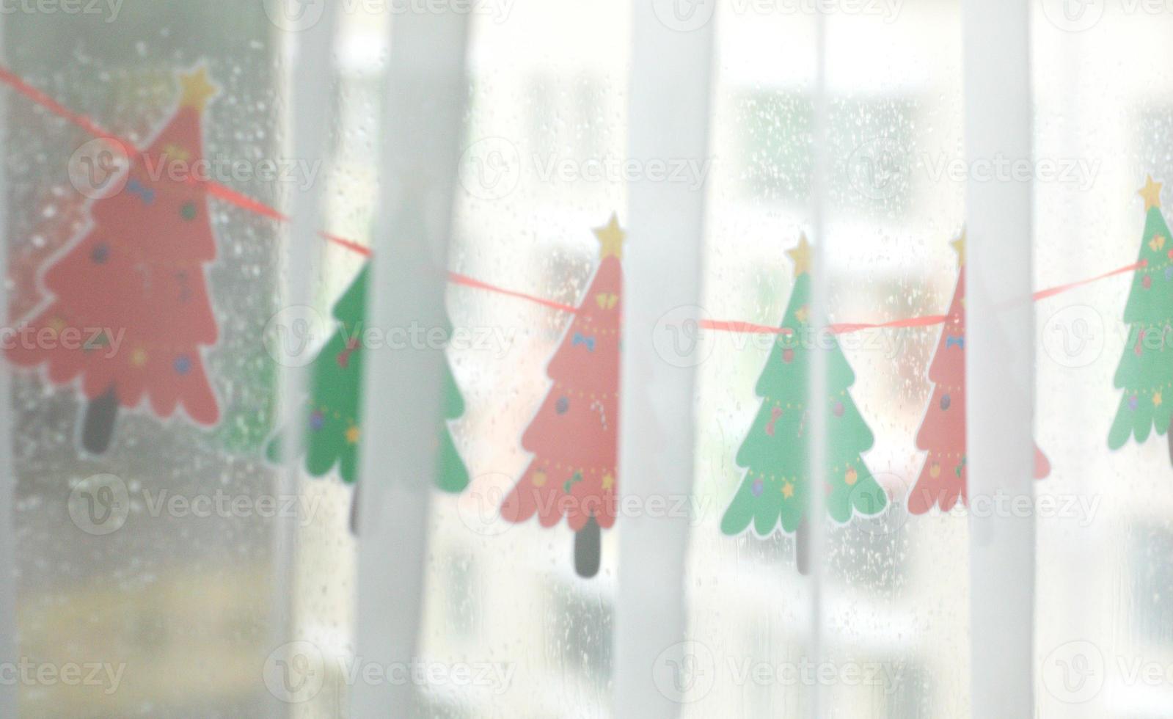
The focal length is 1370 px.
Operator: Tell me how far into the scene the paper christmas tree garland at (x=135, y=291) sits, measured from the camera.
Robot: That's 62.4 cm.
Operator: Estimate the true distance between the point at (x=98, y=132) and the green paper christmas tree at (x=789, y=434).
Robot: My estimate is 37.6 cm.
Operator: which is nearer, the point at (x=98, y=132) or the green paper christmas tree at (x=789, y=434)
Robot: That's the point at (x=98, y=132).
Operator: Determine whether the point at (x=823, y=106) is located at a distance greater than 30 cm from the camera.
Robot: Yes
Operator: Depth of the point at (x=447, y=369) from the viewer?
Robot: Looks like 66.7 cm.
